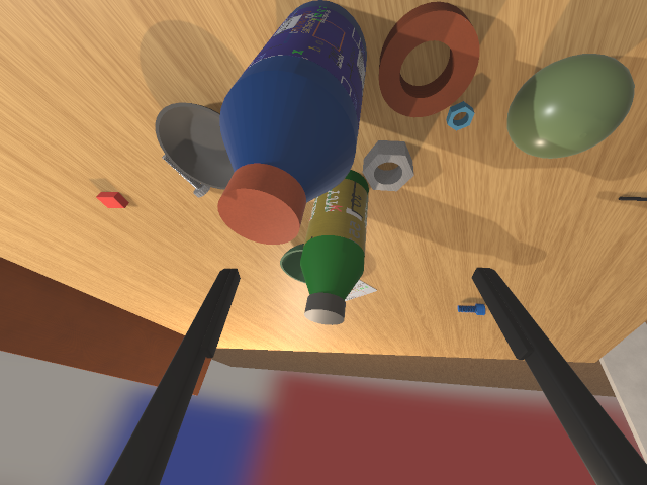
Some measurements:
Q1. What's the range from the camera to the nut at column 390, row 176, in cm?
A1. approx. 24.1cm

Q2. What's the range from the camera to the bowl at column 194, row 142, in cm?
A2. approx. 25.0cm

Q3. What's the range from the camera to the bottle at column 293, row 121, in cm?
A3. approx. 9.5cm

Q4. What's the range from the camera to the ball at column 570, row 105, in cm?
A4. approx. 13.8cm

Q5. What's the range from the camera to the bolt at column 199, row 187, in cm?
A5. approx. 28.8cm

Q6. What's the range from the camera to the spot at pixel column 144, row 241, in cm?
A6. approx. 43.0cm

